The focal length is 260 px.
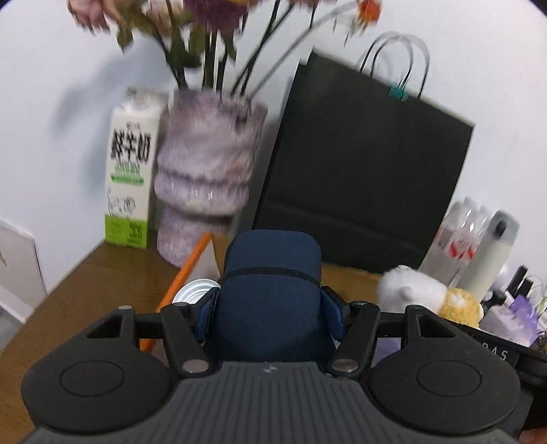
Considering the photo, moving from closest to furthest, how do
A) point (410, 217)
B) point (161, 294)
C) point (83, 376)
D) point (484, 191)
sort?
point (83, 376) < point (161, 294) < point (410, 217) < point (484, 191)

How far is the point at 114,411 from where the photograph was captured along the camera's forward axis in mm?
36

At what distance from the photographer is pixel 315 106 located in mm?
274

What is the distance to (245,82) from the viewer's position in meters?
0.250

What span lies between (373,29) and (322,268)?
40.3 cm

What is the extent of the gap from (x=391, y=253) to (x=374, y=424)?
33.7 cm

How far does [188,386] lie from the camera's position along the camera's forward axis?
50 millimetres

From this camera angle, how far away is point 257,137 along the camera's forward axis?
12.18 inches

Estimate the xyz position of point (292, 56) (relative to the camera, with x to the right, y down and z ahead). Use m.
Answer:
(0.034, -0.271, 0.335)

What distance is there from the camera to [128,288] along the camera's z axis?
280 mm

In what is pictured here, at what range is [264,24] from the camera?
310 millimetres

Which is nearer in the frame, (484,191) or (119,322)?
(119,322)

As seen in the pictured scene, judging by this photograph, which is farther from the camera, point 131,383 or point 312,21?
point 312,21

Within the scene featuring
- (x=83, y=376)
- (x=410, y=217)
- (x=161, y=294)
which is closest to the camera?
(x=83, y=376)

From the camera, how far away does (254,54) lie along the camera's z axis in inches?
8.92

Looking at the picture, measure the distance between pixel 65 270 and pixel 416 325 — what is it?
0.734 meters

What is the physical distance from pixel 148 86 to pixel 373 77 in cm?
35.3

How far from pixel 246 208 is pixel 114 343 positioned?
35.6cm

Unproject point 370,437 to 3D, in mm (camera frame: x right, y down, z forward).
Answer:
(19, 40, 34)

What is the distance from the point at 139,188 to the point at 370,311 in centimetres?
33.1

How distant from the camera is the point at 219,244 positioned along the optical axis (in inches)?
12.82

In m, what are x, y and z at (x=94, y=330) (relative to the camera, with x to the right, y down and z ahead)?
(-0.063, 0.036, 0.070)
